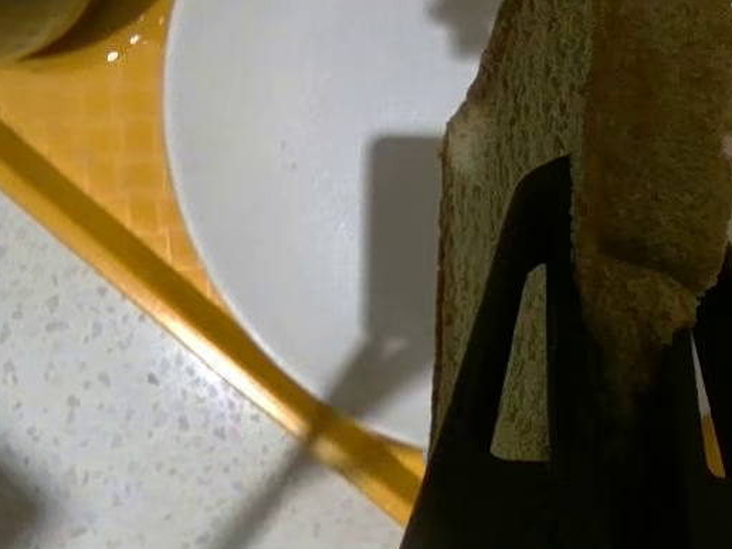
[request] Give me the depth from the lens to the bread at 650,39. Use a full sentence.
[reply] From the viewpoint of this photo, the bread at 650,39 is 8.5 centimetres away.
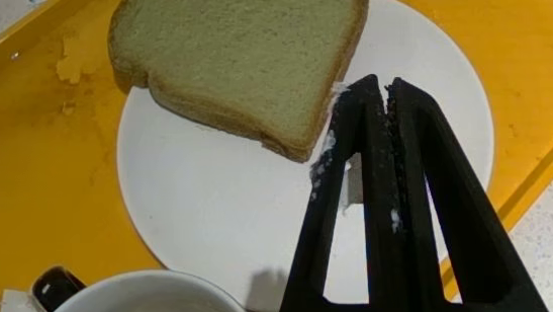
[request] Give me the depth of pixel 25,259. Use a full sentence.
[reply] From the viewpoint of this photo, pixel 25,259 is 36.1 centimetres away.
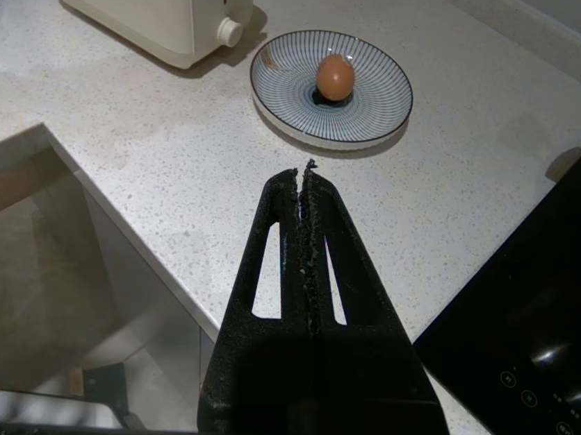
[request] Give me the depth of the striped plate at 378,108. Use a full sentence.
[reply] From the viewpoint of this photo, the striped plate at 378,108 is 51.2 centimetres away.
